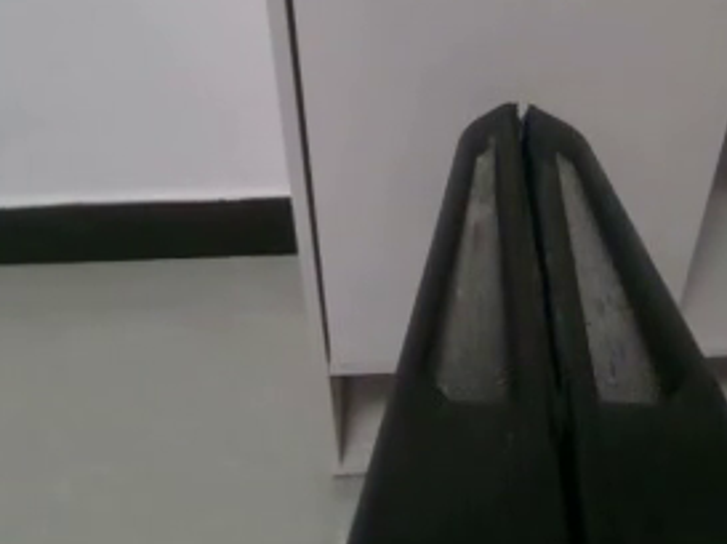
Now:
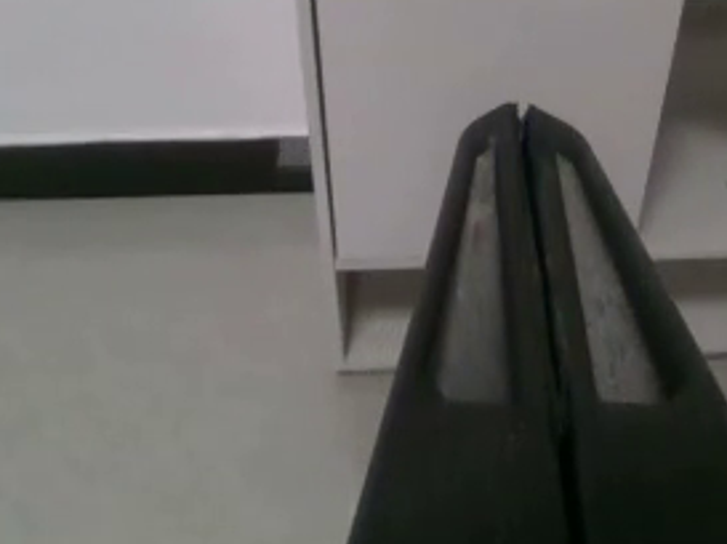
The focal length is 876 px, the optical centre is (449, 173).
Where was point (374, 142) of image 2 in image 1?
[370, 245]
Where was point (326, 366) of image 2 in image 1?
[318, 468]
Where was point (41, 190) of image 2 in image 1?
[4, 256]
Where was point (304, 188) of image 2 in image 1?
[296, 252]
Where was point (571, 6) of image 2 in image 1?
[604, 94]
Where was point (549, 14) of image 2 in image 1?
[579, 103]
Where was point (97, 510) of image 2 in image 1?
out of view
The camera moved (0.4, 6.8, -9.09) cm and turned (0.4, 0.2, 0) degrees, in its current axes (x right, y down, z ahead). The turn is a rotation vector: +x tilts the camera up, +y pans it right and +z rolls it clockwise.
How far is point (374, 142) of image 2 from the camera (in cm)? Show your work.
In image 1: (370, 245)
Lens distortion: small
With the camera's turn undone = (370, 245) rotated by (-0.4, -0.2, 0) degrees = (367, 251)
Shift in y = 251 - 142 = 109 px
Pixels from centre = 251 - 173 = 78 px
Depth = (focal length * move down - pixels from centre * move ahead) / shift = (876 * 6.8 - 78 * (-9.09)) / 109 = (5956.8 - (-709.02)) / 109 = 6665.82 / 109 = 61.2 cm
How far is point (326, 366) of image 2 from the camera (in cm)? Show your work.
In image 1: (318, 468)
Lens distortion: small
With the camera's turn undone = (318, 468) rotated by (-0.4, -0.2, 0) degrees = (315, 475)
Shift in y = 475 - 366 = 109 px
Pixels from centre = 475 - 173 = 302 px
Depth = (focal length * move down - pixels from centre * move ahead) / shift = (876 * 6.8 - 302 * (-9.09)) / 109 = (5956.8 - (-2745.18)) / 109 = 8701.98 / 109 = 79.8 cm
